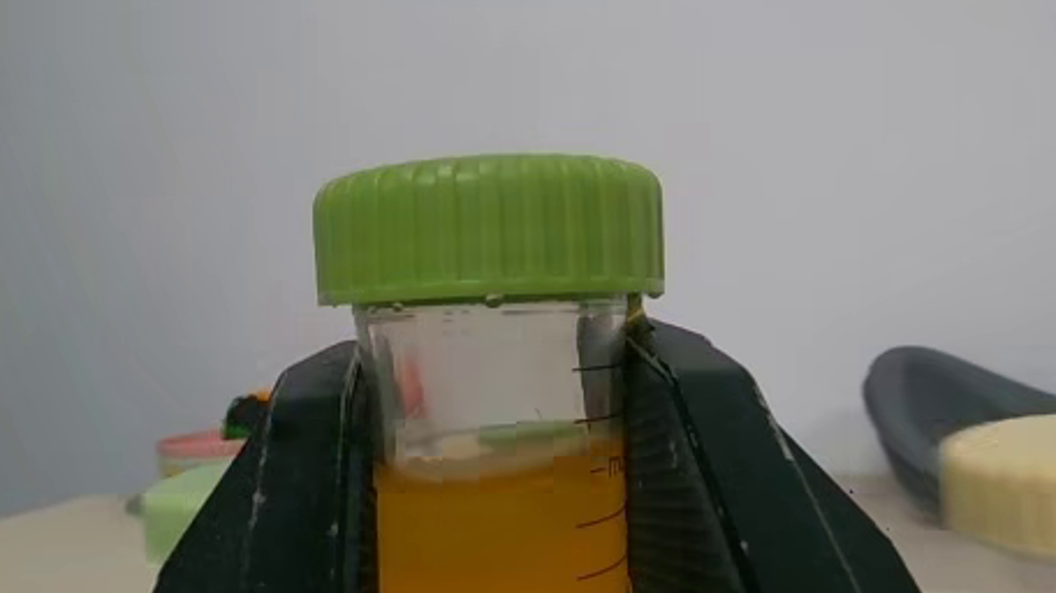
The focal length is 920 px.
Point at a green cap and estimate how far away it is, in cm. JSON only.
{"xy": [494, 225], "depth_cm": 7.6}
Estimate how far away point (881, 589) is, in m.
0.059
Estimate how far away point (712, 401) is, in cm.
7.5
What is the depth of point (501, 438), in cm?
8.1
